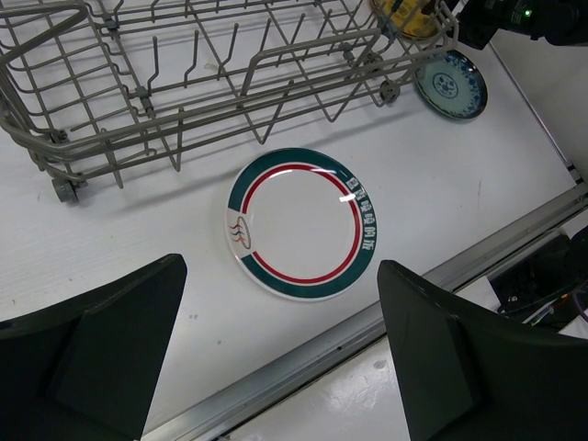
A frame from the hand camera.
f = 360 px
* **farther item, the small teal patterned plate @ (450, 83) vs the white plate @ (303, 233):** small teal patterned plate
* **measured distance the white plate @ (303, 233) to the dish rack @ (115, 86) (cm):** 28.0
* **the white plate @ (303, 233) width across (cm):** 19.6
